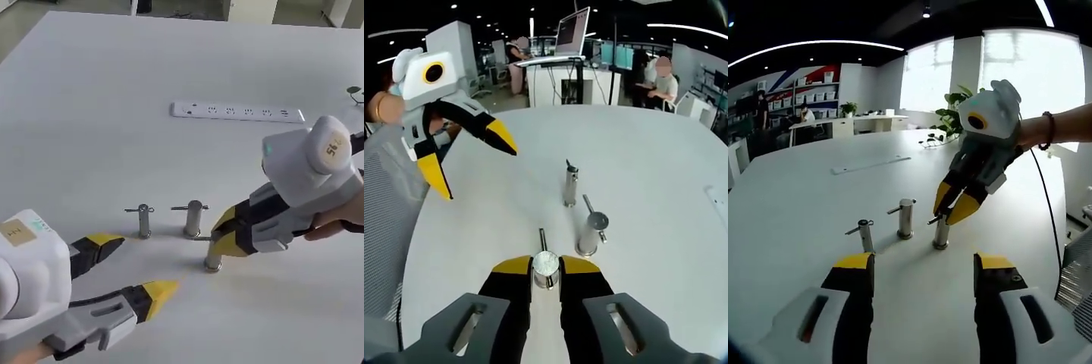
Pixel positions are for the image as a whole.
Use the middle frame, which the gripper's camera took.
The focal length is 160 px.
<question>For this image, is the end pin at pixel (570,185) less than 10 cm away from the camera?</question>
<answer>no</answer>
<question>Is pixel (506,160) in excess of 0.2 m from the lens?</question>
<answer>yes</answer>
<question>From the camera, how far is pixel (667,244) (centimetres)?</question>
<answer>16.4</answer>
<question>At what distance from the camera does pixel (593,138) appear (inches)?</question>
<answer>13.7</answer>
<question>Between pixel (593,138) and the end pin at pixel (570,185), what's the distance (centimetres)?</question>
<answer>20.3</answer>
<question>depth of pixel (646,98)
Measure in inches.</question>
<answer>64.4</answer>
